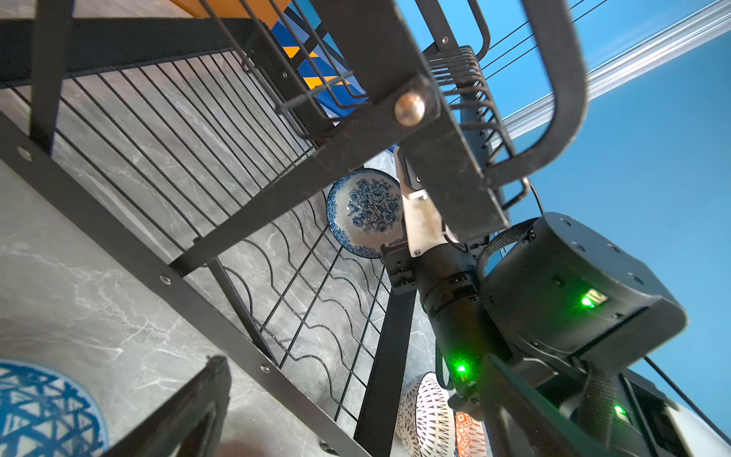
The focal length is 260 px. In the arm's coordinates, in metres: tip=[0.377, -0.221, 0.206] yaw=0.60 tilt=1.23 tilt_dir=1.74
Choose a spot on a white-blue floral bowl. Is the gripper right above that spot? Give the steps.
White-blue floral bowl: pixel (364, 198)
Where the gripper would land: (167, 387)
Offset right in the picture ~ 0.149 m
Offset up in the picture ~ 0.217 m
Picture right, in the arm's axes = (cos(yaw), sin(yaw)) = (cos(0.60), sin(0.60)) = (0.825, 0.565)
Picture up, in the arm's axes = (-sin(yaw), cos(yaw)) = (-0.565, 0.825)
Move = offset right * picture right + offset up * picture up = 0.149 * (0.825, 0.565) + 0.217 * (-0.565, 0.825) = (0.000, 0.263) m
Goal = tip + move = (0.377, -0.221) + (0.000, 0.263) = (0.377, 0.042) m
Distance to move = sqrt(0.000**2 + 0.263**2) = 0.263 m
Lined up (within 0.02 m)? 0.263 >= 0.02, so no
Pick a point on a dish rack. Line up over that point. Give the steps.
Dish rack: pixel (201, 134)
Where the gripper would land: (167, 387)
Offset right in the picture ~ -0.047 m (measured in the arm's xy plane; from this camera angle, the point appears right of the landing spot)
Offset up in the picture ~ 0.220 m
Picture right, in the arm's axes = (cos(yaw), sin(yaw)) = (cos(0.60), sin(0.60)) = (0.825, 0.565)
Picture up, in the arm's axes = (-sin(yaw), cos(yaw)) = (-0.565, 0.825)
Move = offset right * picture right + offset up * picture up = -0.047 * (0.825, 0.565) + 0.220 * (-0.565, 0.825) = (-0.163, 0.155) m
Goal = tip + move = (0.377, -0.221) + (-0.163, 0.155) = (0.214, -0.066) m
Distance to move = sqrt((-0.163)**2 + 0.155**2) = 0.225 m
Already lined up (within 0.02 m)? 0.225 >= 0.02, so no
